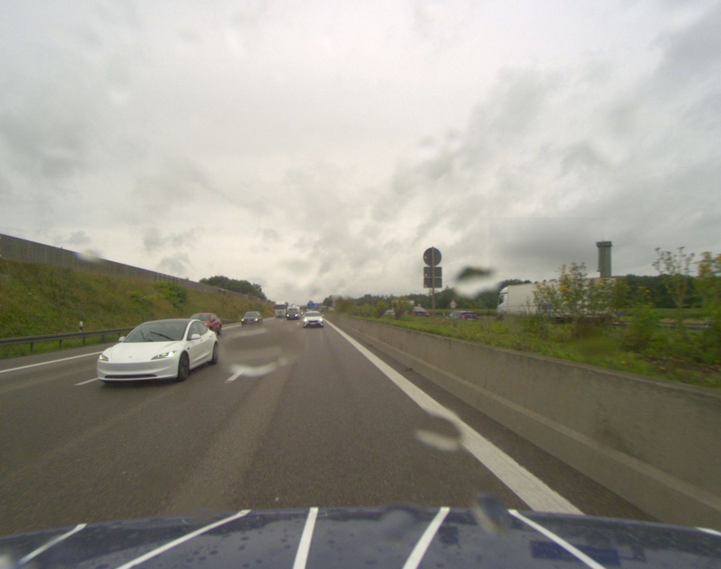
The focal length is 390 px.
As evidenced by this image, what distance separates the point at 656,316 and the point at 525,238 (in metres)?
31.4

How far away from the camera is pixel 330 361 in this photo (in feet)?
39.8

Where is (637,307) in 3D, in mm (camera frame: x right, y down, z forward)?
(4244, 395, 6615)

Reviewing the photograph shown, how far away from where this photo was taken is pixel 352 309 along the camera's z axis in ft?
148

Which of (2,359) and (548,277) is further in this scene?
(548,277)

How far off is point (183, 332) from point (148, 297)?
38.2 metres

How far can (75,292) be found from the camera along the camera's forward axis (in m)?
30.2

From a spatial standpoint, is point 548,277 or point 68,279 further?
point 68,279

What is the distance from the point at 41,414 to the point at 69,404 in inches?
31.8

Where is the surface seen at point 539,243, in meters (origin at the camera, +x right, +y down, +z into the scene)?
(14.80, -3.29, 35.24)

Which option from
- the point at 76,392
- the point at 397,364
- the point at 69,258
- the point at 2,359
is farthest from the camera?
the point at 69,258

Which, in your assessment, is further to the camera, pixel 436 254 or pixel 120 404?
pixel 436 254

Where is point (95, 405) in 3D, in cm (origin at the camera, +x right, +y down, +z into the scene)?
(-501, 228, 660)

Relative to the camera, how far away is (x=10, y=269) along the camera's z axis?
25511 mm

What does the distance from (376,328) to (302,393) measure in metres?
8.83

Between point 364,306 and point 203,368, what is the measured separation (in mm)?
26726

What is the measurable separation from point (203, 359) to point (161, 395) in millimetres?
2538

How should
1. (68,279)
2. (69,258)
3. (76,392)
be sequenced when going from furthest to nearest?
(69,258)
(68,279)
(76,392)

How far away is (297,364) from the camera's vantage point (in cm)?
1160

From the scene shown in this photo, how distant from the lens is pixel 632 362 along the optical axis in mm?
5684

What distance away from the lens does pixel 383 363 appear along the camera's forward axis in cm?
1154

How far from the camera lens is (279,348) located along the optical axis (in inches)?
657

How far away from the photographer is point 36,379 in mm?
9360
